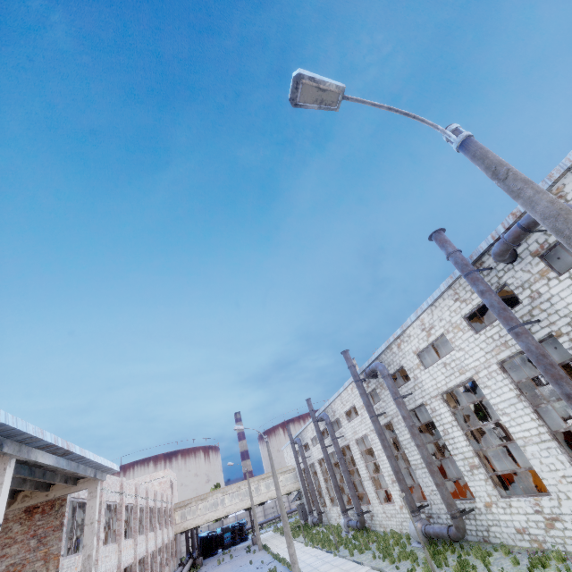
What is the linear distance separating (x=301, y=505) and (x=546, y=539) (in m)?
41.3

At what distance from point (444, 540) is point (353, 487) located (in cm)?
1151

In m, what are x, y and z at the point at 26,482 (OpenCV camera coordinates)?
(-9.79, 7.40, 10.79)

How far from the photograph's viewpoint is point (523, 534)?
13.0m

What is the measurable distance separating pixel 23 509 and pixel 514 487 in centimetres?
2874

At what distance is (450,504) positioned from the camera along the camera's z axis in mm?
15398

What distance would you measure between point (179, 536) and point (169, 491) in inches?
386

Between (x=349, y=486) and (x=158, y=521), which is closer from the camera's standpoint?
(x=349, y=486)

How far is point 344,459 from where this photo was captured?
30.0 m

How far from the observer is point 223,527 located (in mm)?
48281

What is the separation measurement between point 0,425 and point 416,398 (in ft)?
64.4

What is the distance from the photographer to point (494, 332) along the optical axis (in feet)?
43.1

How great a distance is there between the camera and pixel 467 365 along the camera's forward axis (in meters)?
14.7

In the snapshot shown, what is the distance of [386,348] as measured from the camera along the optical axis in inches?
810

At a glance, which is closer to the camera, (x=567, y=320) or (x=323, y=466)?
(x=567, y=320)

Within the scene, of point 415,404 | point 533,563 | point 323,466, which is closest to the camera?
point 533,563

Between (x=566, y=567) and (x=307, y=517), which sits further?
(x=307, y=517)

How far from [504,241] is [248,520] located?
73.7m

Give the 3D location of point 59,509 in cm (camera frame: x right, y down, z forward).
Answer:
(-990, 979, 1250)

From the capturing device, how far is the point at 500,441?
6003 cm

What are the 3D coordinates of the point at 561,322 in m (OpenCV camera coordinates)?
(10.32, 1.35, 10.70)

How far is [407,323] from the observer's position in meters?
18.2

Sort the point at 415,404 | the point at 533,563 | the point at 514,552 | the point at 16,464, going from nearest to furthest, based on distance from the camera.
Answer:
the point at 16,464 < the point at 533,563 < the point at 514,552 < the point at 415,404
